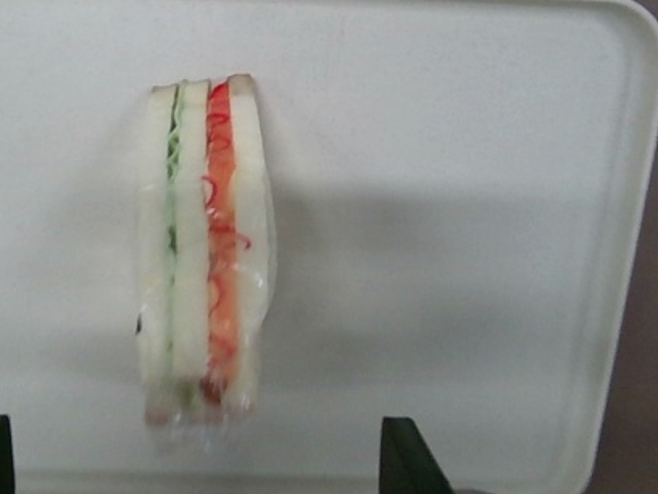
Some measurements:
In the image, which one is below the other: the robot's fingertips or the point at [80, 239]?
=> the robot's fingertips
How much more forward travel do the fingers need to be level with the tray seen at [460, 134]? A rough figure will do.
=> ~138 millimetres
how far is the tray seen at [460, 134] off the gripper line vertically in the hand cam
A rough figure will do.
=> 72 millimetres up
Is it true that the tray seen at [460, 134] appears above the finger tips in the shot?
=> yes
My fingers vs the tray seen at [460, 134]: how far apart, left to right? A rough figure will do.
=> 111 millimetres to the right
